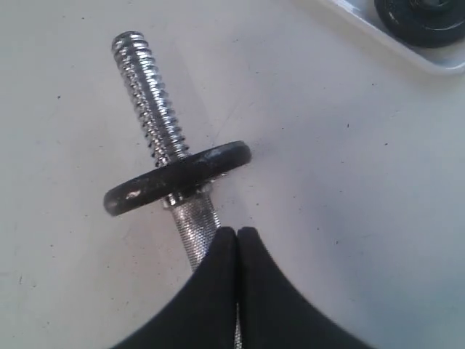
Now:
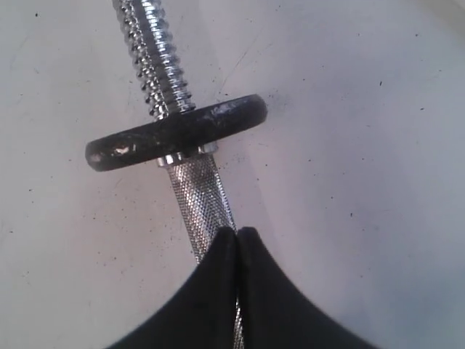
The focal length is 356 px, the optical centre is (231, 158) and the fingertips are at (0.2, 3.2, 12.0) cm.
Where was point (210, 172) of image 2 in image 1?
[207, 209]
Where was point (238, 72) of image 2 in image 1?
[227, 126]
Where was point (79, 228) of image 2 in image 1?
[95, 277]
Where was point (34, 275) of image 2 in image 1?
[54, 324]
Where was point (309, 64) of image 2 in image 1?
[285, 115]
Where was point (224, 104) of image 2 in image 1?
[215, 149]
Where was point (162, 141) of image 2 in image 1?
[166, 182]
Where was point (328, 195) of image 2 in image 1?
[314, 227]
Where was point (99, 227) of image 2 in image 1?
[113, 275]
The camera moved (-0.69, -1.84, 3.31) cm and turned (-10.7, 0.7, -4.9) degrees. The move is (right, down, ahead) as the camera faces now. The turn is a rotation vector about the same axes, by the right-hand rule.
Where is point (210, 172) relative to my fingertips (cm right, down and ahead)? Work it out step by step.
Match in image 1: (207, 209)
Lens distortion: small
Corrected for the turn = (207, 209) rotated by (10.7, -0.7, 4.9) degrees = (201, 140)
Shift in y = 140 − 172 = -32 px
Pixels from centre = 140 − 158 = -18 px
Depth = (focal length × move down − pixels from centre × move ahead) / shift = (356 × (-1.84) − (-18) × 3.31) / (-32) = (-655.04 − (-59.58)) / (-32) = -595.46 / (-32) = 18.6 cm
Right of the camera = (x − centre x) × depth / focal length = (210 − 231) × 18.6 / 356 = -1.1 cm
Down from the camera = (y − centre y) × depth / focal length = (172 − 158) × 18.6 / 356 = 0.7 cm
From the fingertips = (right, down, depth) − fingertips = (-1.1, 0.7, 18.6) − (0.2, 3.2, 12.0) = (-1.3, -2.5, 6.6) cm
Is that point where the fingertips would close? no
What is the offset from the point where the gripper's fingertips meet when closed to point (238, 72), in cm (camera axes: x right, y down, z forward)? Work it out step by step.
Match in image 1: (227, 126)
Lens distortion: small
Corrected for the turn = (227, 126) rotated by (10.7, -0.7, 4.9) degrees = (228, 57)
Shift in y = 57 − 72 = -15 px
Pixels from centre = 57 − 158 = -101 px
Depth = (focal length × move down − pixels from centre × move ahead) / shift = (356 × (-1.84) − (-101) × 3.31) / (-15) = (-655.04 − (-334.31)) / (-15) = -320.73 / (-15) = 21.4 cm
Right of the camera = (x − centre x) × depth / focal length = (238 − 231) × 21.4 / 356 = 0.4 cm
Down from the camera = (y − centre y) × depth / focal length = (72 − 158) × 21.4 / 356 = -5.2 cm
From the fingertips = (right, down, depth) − fingertips = (0.4, -5.2, 21.4) − (0.2, 3.2, 12.0) = (0.2, -8.4, 9.4) cm
Is that point where the fingertips would close? no
